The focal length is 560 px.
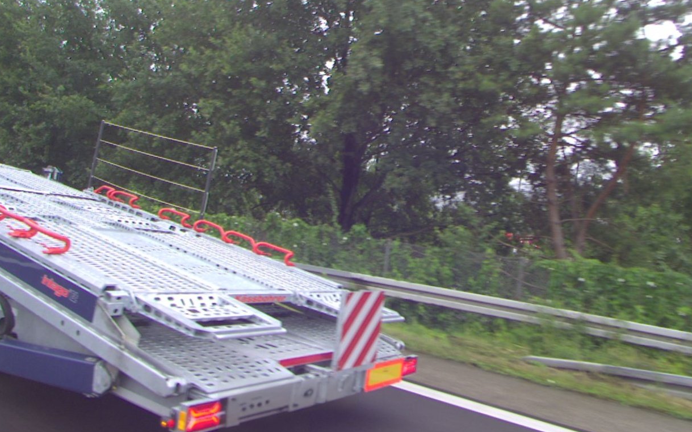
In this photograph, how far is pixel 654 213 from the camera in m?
15.6

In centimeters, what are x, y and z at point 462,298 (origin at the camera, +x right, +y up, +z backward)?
(204, -138, -960)

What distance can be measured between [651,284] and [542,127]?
3585 mm

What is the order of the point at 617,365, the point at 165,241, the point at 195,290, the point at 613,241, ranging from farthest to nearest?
1. the point at 613,241
2. the point at 617,365
3. the point at 165,241
4. the point at 195,290

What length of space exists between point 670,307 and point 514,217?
309 inches

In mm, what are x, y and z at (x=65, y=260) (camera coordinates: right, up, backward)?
(-1836, -283, -3777)

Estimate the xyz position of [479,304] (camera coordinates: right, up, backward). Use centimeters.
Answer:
(230, -146, -944)

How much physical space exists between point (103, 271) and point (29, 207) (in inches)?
102

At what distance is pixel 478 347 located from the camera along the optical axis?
26.3 feet

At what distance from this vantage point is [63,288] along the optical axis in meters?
3.64

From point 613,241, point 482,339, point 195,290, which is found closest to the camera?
point 195,290

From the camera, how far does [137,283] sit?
3.28 metres

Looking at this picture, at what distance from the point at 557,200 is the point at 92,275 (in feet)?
34.4

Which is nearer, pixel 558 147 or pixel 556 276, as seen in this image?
pixel 556 276

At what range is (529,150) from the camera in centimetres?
1333

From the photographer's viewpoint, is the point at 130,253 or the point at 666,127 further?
the point at 666,127

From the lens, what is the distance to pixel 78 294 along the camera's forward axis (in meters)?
3.53

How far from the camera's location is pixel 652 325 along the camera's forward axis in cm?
829

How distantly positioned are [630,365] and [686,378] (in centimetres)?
65

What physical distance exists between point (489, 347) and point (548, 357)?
3.90 feet

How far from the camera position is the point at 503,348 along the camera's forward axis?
8.08 metres

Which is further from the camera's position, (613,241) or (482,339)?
(613,241)

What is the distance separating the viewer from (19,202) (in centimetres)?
557
